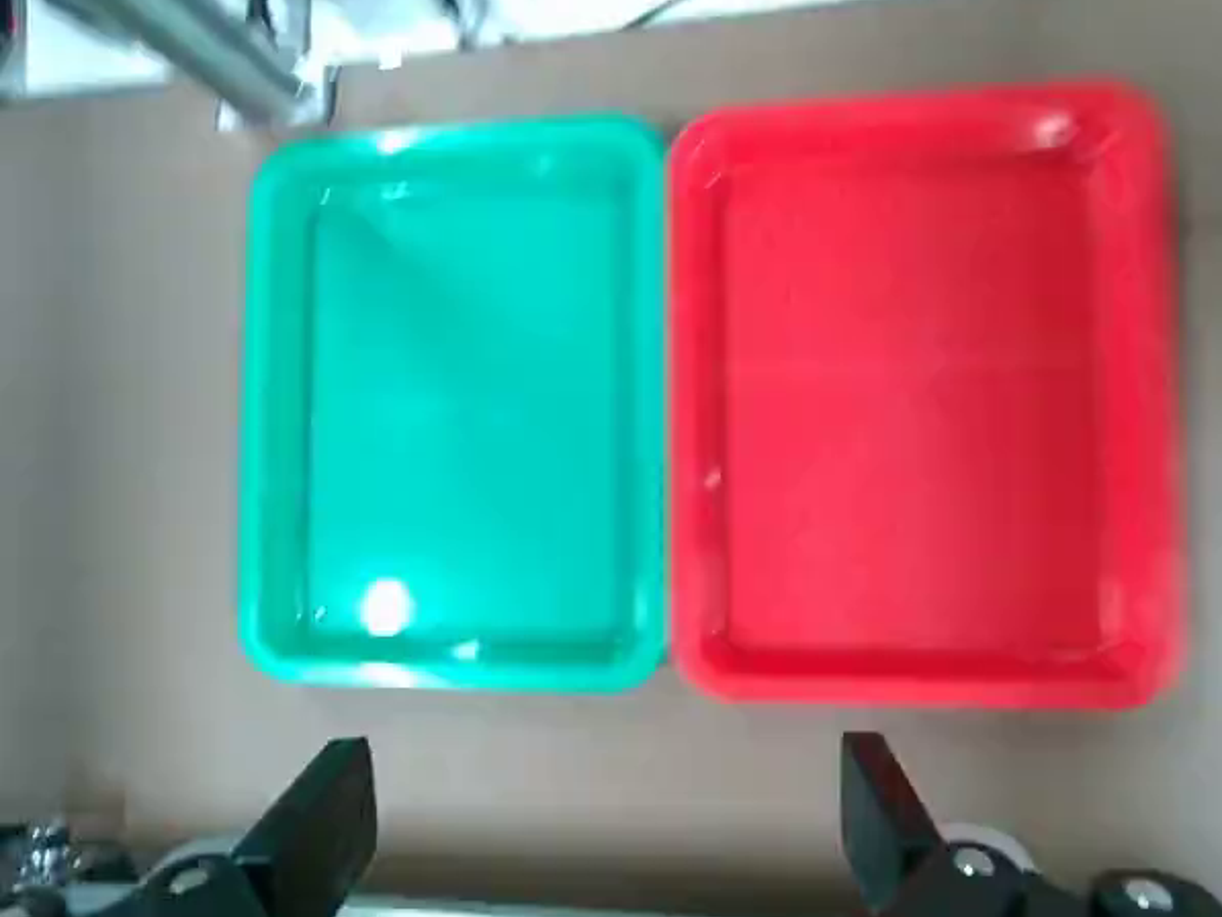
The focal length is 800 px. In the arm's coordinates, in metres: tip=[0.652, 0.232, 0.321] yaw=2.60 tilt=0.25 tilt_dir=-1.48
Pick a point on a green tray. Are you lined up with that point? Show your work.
Green tray: pixel (453, 418)
Going straight down, the gripper lands at: (726, 601)
Gap right in the picture ≈ -0.167 m
Gap up in the picture ≈ 0.112 m
Picture right, in the arm's axes = (cos(yaw), sin(yaw)) = (cos(2.60), sin(2.60)) = (-0.857, 0.516)
Picture up, in the arm's axes = (-sin(yaw), cos(yaw)) = (-0.516, -0.857)
Move = gap right × picture right + gap up × picture up = -0.167 × (-0.857, 0.516) + 0.112 × (-0.516, -0.857) = (0.085, -0.182) m
Goal = tip + move = (0.652, 0.232) + (0.085, -0.182) = (0.737, 0.050) m
Length of the move = √(0.085² + (-0.182)²) = 0.201 m
Lined up (within 0.02 m)? 0.201 ≥ 0.02, so no
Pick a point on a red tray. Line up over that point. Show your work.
Red tray: pixel (926, 422)
Going straight down, the gripper lands at: (726, 601)
Gap right in the picture ≈ 0.116 m
Gap up in the picture ≈ 0.100 m
Picture right, in the arm's axes = (cos(yaw), sin(yaw)) = (cos(2.60), sin(2.60)) = (-0.857, 0.516)
Picture up, in the arm's axes = (-sin(yaw), cos(yaw)) = (-0.516, -0.857)
Move = gap right × picture right + gap up × picture up = 0.116 × (-0.857, 0.516) + 0.100 × (-0.516, -0.857) = (-0.151, -0.026) m
Goal = tip + move = (0.652, 0.232) + (-0.151, -0.026) = (0.501, 0.206) m
Length of the move = √((-0.151)² + (-0.026)²) = 0.153 m
Already lined up (within 0.02 m)? 0.153 ≥ 0.02, so no
